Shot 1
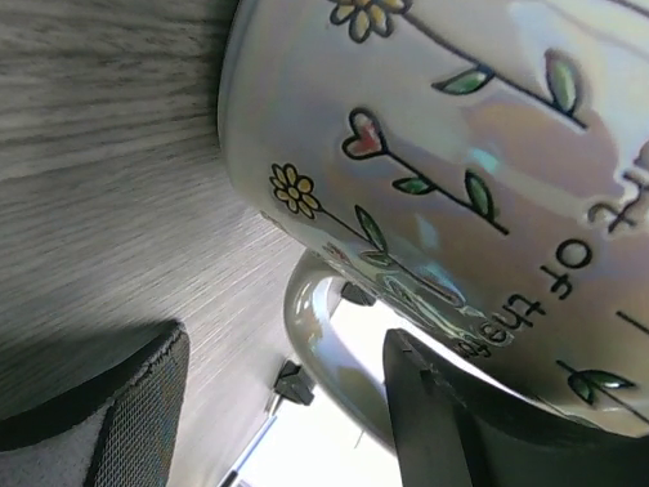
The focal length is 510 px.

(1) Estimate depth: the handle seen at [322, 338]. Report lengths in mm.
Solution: 142
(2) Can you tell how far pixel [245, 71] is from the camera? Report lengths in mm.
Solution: 82
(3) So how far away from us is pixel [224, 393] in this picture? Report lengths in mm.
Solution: 274
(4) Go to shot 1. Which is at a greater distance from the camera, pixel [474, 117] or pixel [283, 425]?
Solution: pixel [283, 425]
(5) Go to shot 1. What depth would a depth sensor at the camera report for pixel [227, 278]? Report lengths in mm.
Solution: 160
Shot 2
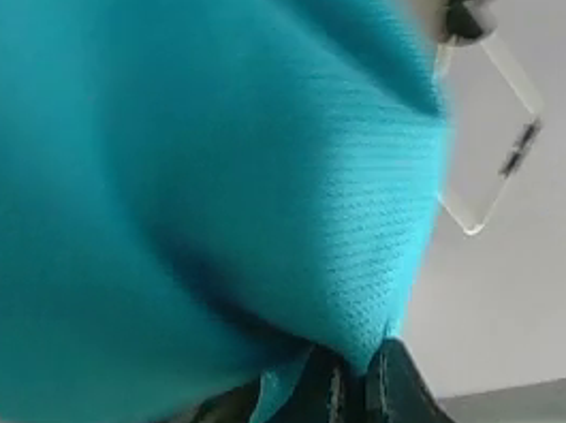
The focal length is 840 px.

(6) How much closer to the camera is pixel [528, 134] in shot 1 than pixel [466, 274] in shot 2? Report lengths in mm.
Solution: 884
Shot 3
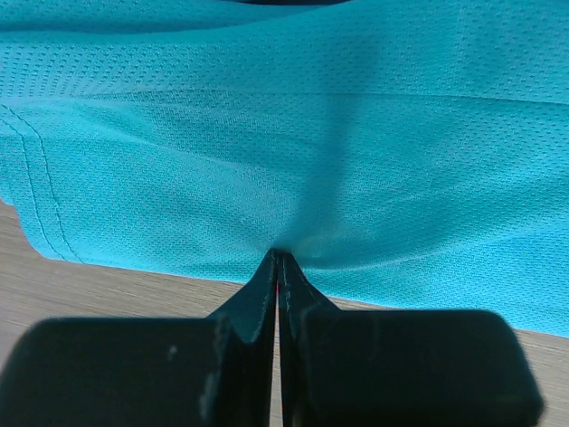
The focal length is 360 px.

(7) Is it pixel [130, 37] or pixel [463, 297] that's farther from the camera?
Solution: pixel [463, 297]
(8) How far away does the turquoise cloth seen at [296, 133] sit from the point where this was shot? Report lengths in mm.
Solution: 112
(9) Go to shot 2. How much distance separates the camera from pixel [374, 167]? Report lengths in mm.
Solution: 142
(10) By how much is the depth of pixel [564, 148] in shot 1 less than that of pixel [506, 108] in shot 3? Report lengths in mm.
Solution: 33
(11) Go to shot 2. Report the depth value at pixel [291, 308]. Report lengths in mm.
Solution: 134
